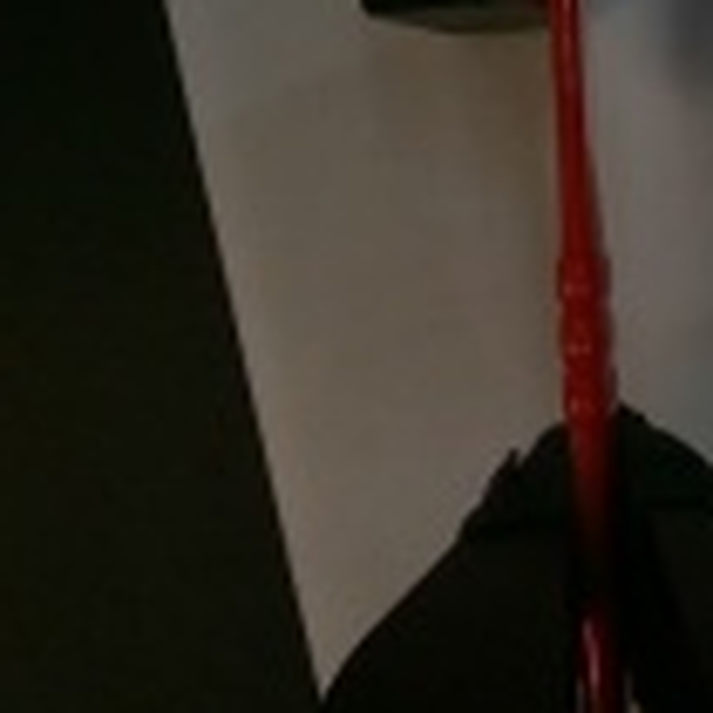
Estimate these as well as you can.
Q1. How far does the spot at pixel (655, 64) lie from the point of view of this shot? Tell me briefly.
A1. Roughly 161 mm.

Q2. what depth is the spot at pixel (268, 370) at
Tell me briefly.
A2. Somewhere near 199 mm.

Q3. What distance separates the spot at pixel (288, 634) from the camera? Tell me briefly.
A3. Close to 204 mm.

